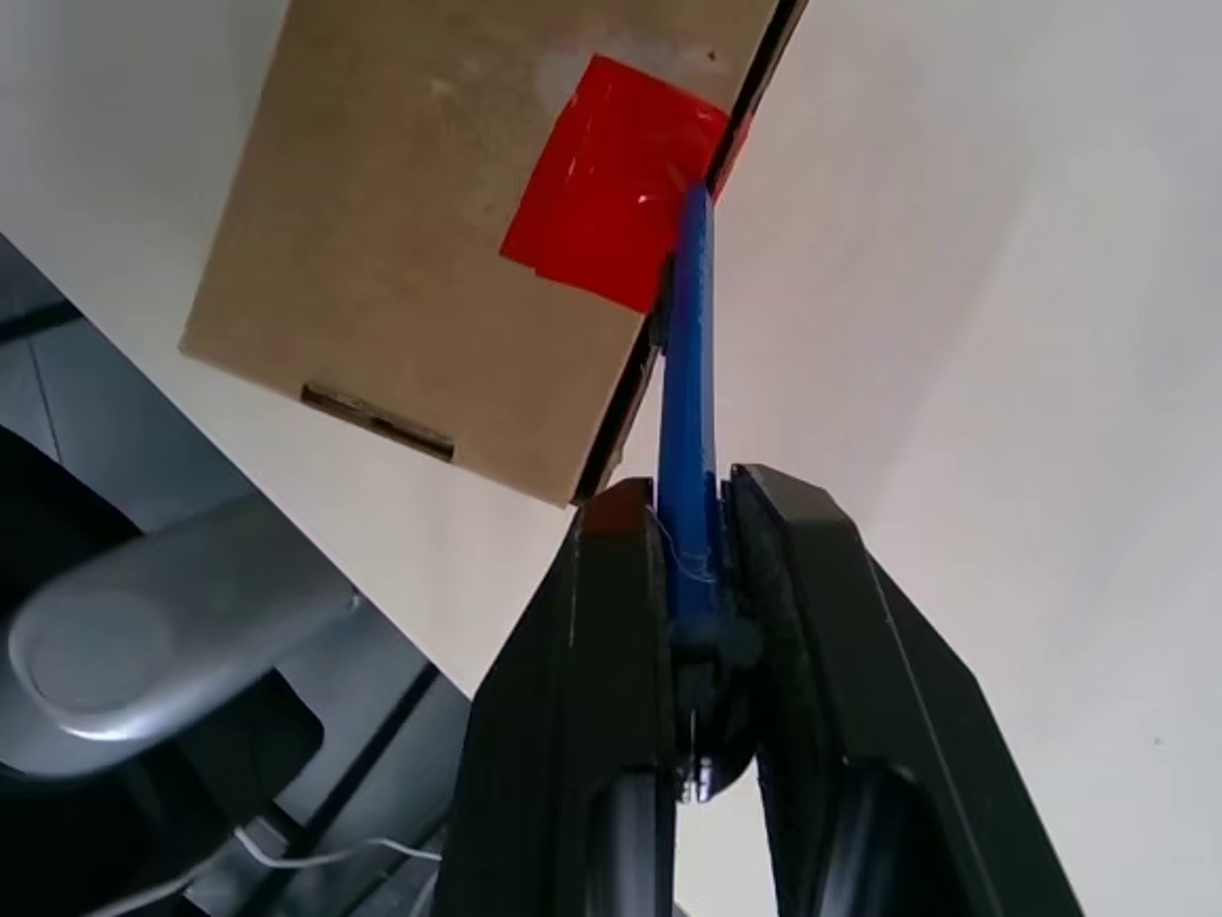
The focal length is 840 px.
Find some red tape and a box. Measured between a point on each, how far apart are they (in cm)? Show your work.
Red tape: pixel (635, 138), depth ≈ 13.6 cm
Box: pixel (359, 291), depth ≈ 14.1 cm
Difference in the image plane ≈ 5.3 cm
Depth difference = 14.1 − 13.6 = 0.5 cm
Distance = √(difference in the image plane² + depth difference²) = √(5.3² + 0.5²) = 5.3 cm
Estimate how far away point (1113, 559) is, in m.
0.241
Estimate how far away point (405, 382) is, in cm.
14.3
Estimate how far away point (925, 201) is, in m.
0.220
